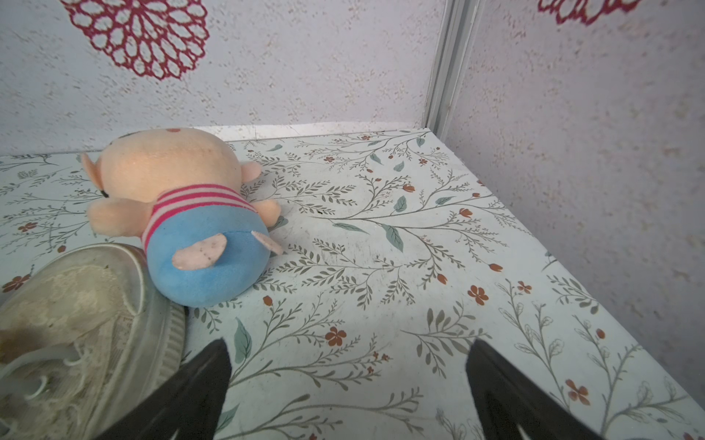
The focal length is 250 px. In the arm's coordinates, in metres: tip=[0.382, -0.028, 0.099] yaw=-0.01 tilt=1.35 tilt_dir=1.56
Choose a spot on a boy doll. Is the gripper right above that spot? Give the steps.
Boy doll: at (191, 235)
Where the gripper would land: (349, 424)
Error right in the image: about -0.105 m
Error up in the image: about 0.075 m
Image right, in the arm's axes = (cos(yaw), sin(yaw)) = (cos(-0.01), sin(-0.01)) = (1.000, -0.010)
Image up, in the arm's axes = (-sin(yaw), cos(yaw)) = (0.010, 1.000)
Move = error right * image right + error up * image up = -0.105 * (1.000, -0.010) + 0.075 * (0.010, 1.000) = (-0.104, 0.076) m
New position = tip + move = (0.382, -0.028) + (-0.104, 0.076) = (0.278, 0.048) m
Distance to move = sqrt((-0.104)^2 + 0.076^2) = 0.129 m
Lined up (within 0.02 m)? 0.129 >= 0.02, so no
